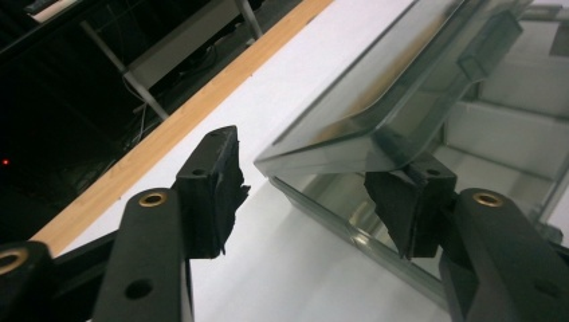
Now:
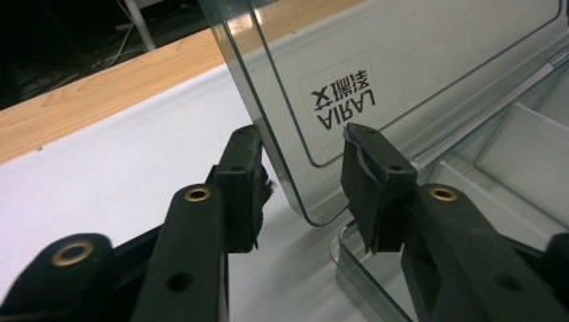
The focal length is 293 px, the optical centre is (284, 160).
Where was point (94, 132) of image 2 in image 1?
[146, 179]
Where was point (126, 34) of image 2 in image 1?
[143, 113]
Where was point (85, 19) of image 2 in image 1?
[108, 113]
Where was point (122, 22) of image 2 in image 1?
[137, 105]
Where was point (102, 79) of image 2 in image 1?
[140, 149]
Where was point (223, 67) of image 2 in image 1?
[212, 114]
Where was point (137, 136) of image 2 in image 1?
[171, 172]
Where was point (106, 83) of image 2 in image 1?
[143, 151]
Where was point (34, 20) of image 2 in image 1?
[73, 129]
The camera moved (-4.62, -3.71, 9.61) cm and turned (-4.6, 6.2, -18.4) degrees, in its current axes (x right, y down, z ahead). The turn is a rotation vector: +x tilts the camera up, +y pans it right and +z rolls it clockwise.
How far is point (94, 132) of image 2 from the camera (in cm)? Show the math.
In image 1: (146, 179)
Lens distortion: small
With the camera's turn undone = (146, 179) rotated by (4.6, -6.2, 18.4) degrees = (110, 104)
Parallax in y = 104 - 132 = -28 px
Pixels from centre = 104 - 160 = -56 px
Depth = (focal length × move down - pixels from centre × move ahead) / parallax = (293 × (-3.71) - (-56) × 9.61) / (-28) = (-1087.03 - (-538.16)) / (-28) = -548.87 / (-28) = 19.6 cm
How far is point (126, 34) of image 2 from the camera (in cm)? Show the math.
In image 1: (143, 113)
Lens distortion: small
With the camera's turn undone = (143, 113) rotated by (4.6, -6.2, 18.4) degrees = (127, 34)
Parallax in x = 127 - 126 = 1 px, too small to triangulate
Estimated depth ≈ 155.3 cm
